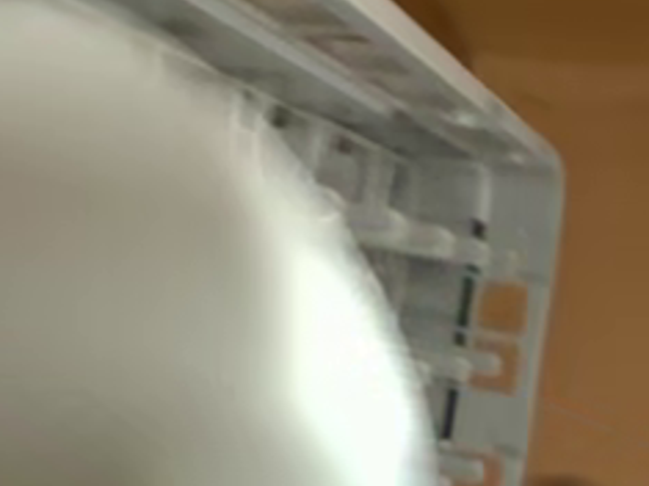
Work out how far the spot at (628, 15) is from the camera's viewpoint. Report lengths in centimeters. 51.3 centimeters.
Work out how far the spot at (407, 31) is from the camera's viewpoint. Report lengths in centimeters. 28.1 centimeters.
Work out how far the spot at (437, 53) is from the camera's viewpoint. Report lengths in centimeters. 30.9 centimeters.
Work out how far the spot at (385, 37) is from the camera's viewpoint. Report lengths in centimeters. 27.2 centimeters.
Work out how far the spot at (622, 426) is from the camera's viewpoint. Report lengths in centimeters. 53.5 centimeters.
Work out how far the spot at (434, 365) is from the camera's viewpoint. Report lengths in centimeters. 50.1 centimeters.
